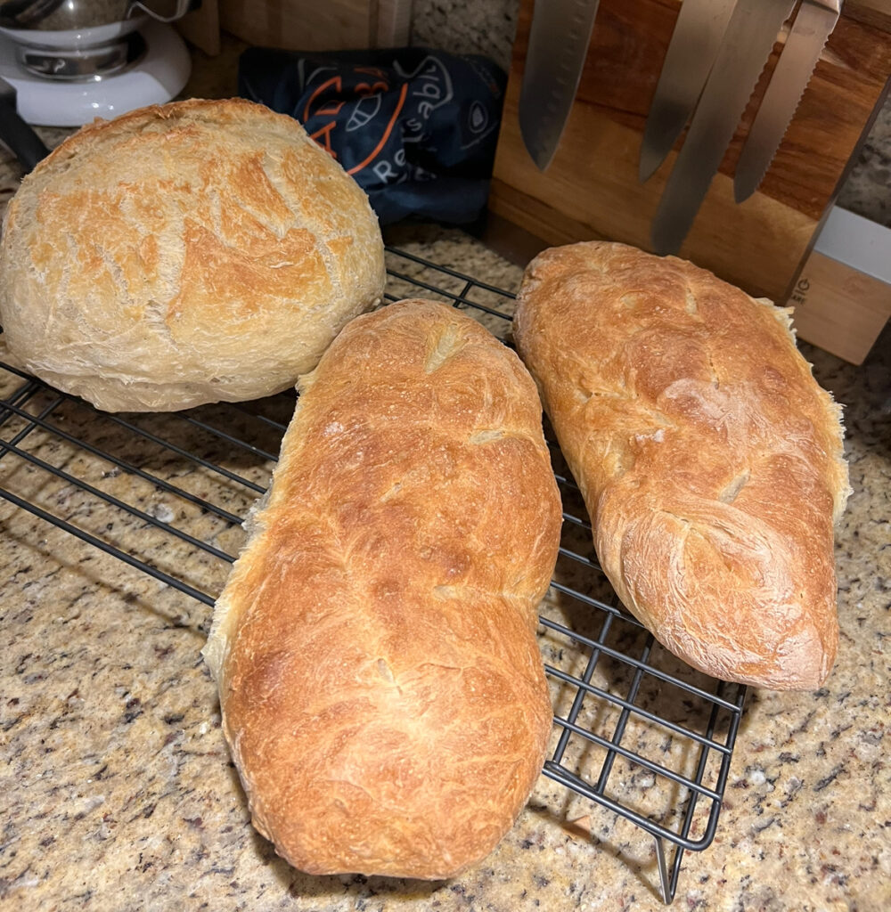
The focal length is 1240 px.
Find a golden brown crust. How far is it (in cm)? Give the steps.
Location: (396, 606)
Edge pixels: (363, 871), (432, 305)
Size in pixels = √((432 - 363)² + (871 - 305)²) = 570 px
True size ≈ 26.7 cm
Distance from the camera = focal length × true size / size in pixels = 1240 × 26.7 / 570 = 58.1 cm
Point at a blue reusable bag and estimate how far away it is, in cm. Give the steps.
Location: (393, 120)
Edge pixels: (240, 59), (492, 162)
Size in pixels = √((492 - 240)² + (162 - 59)²) = 272 px
True size ≈ 18.0 cm
Distance from the camera = focal length × true size / size in pixels = 1240 × 18.0 / 272 = 82.1 cm
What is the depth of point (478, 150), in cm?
83.4
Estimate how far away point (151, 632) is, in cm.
66.0
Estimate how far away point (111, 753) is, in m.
0.620
